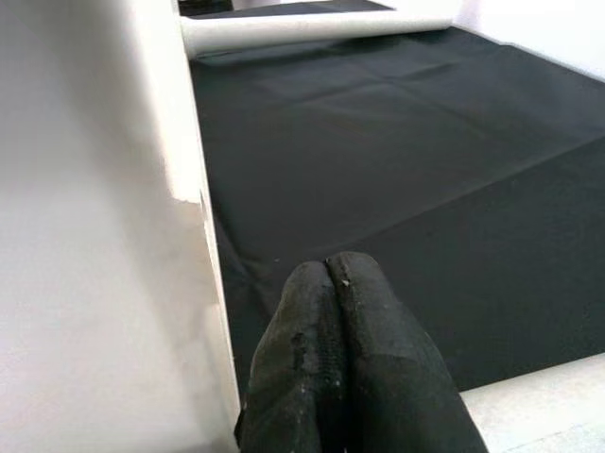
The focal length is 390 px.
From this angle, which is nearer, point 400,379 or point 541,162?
point 400,379

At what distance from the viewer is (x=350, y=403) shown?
62 millimetres

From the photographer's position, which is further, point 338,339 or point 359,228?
point 359,228

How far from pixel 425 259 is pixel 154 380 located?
21.0 cm

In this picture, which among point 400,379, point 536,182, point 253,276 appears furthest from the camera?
point 536,182

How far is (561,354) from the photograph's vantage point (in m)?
0.232

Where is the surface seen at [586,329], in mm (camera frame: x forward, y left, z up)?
(246, -173, -65)

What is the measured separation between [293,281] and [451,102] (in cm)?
51.4

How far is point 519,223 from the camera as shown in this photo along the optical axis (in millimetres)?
329

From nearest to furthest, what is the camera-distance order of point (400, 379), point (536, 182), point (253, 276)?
point (400, 379), point (253, 276), point (536, 182)

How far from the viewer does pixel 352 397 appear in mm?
62

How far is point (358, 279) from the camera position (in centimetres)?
7.9

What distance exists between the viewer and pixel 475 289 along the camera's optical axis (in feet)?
0.905

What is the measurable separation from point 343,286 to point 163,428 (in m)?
0.133

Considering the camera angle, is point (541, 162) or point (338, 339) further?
point (541, 162)

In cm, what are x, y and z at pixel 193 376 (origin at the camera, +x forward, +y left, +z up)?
(17.0, 5.0, -6.6)

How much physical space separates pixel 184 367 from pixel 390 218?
0.217 m

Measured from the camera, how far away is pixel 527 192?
1.193ft

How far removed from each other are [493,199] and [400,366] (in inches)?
13.24

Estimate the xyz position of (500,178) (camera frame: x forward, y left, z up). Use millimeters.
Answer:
(383, -187, 46)

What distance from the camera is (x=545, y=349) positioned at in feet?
0.774

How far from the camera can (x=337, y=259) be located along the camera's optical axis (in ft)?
0.289

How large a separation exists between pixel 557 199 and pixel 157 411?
0.358m
